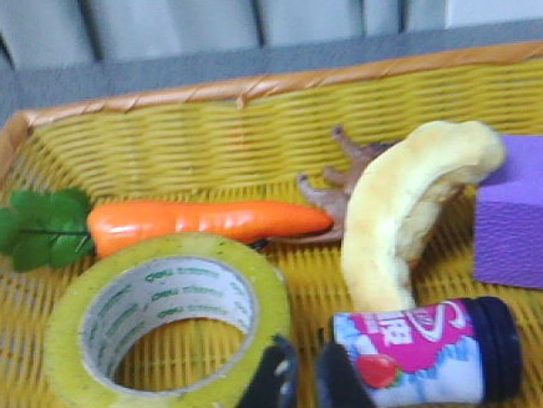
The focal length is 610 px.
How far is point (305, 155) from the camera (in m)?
0.422
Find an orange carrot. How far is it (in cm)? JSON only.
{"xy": [117, 225], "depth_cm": 35.4}
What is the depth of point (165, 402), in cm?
24.8
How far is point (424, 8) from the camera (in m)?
0.600
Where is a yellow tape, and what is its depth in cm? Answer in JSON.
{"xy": [162, 281], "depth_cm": 31.9}
